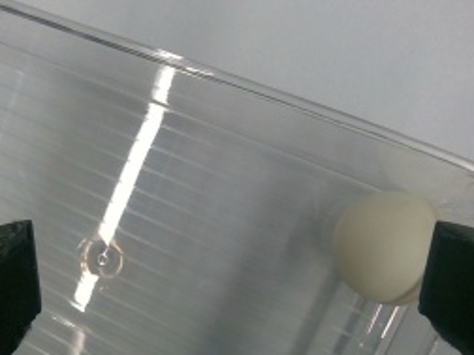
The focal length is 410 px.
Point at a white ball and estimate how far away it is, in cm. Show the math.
Position in the image: (384, 245)
Edges: (367, 298), (393, 192)
Apparent span = sqrt((393 - 367)**2 + (298 - 192)**2) = 109 px
Actual span ~ 3.8 cm
Depth = focal length * actual span / apparent span = 410 * 3.8 / 109 = 14.3 cm
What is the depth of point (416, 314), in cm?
17.2
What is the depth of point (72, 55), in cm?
20.0
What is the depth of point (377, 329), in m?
0.175
